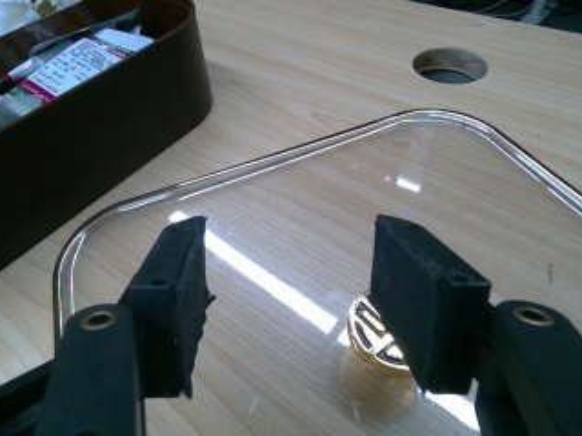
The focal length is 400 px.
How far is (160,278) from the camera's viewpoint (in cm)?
7.1

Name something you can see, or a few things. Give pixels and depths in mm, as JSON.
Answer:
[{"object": "box", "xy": [35, 182], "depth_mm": 182}]

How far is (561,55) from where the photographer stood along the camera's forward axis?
11.63 inches

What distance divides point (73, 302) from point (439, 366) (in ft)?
0.542

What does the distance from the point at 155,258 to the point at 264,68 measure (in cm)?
25.6

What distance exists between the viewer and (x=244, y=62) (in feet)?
1.017

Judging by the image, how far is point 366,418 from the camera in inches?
5.75

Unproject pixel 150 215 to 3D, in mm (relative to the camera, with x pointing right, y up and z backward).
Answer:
(-77, 2, -211)

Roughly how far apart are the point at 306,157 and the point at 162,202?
0.287 feet

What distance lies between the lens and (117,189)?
22.4 cm

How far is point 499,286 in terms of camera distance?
18.0cm

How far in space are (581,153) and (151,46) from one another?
24.1cm

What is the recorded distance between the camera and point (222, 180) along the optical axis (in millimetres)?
226

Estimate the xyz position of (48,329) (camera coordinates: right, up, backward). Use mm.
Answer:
(-110, -51, -169)

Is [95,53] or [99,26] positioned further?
[99,26]

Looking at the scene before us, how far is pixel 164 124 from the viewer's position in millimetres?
234

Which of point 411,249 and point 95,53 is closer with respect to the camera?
point 411,249

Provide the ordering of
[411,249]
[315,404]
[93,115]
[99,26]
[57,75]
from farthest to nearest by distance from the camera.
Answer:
1. [99,26]
2. [57,75]
3. [93,115]
4. [315,404]
5. [411,249]
